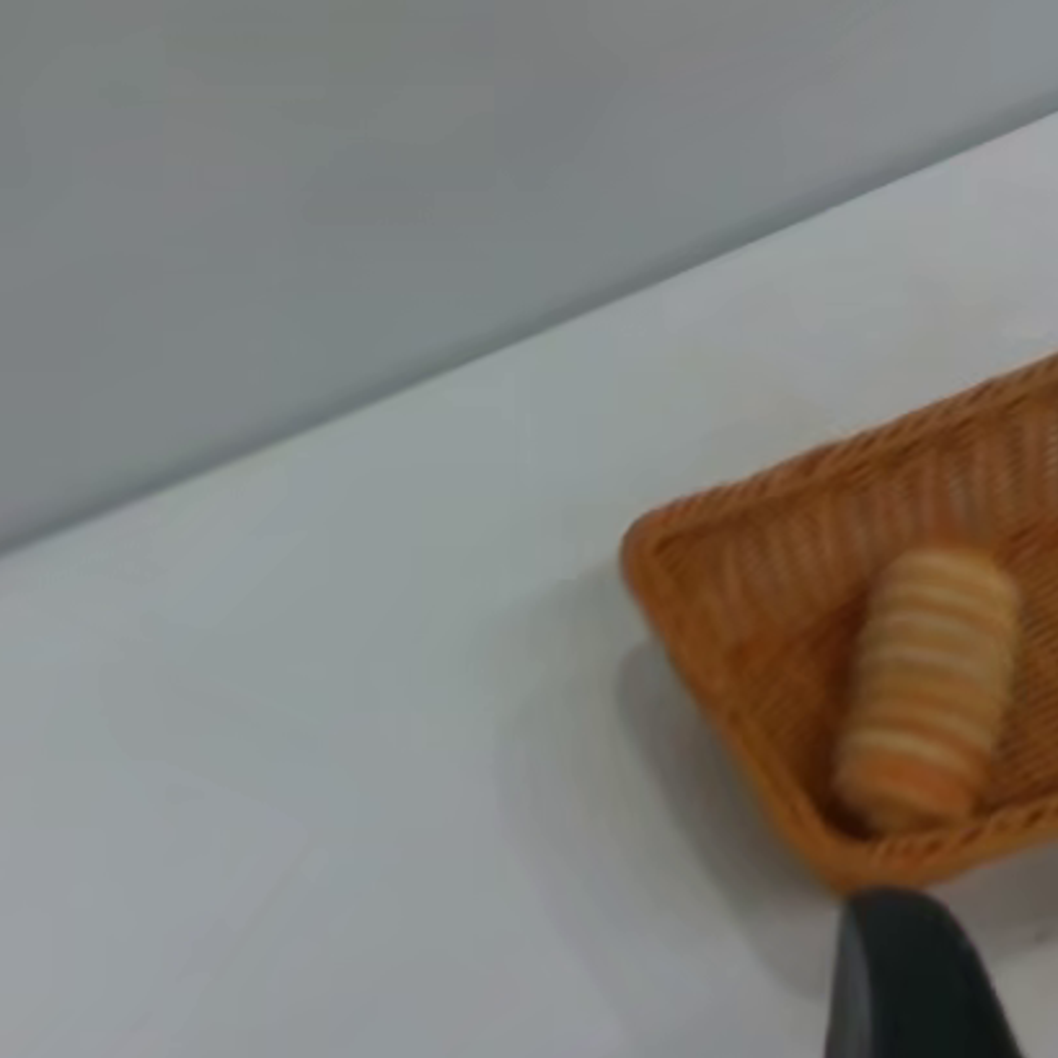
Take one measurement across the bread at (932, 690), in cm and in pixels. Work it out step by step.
Actual size ≈ 6.5 cm
Edges: (848, 676), (1011, 704)
Size in pixels = √((1011 - 848)² + (704 - 676)²) = 165 px
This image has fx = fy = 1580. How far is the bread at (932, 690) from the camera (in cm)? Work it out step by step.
Depth = focal length × actual size / size in pixels = 1580 × 6.5 / 165 = 62.2 cm
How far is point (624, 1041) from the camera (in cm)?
61.4
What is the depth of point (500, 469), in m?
0.838
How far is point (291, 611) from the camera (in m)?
0.789
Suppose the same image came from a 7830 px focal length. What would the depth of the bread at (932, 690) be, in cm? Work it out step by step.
Depth = focal length × actual size / size in pixels = 7830 × 6.5 / 165 = 308.5 cm
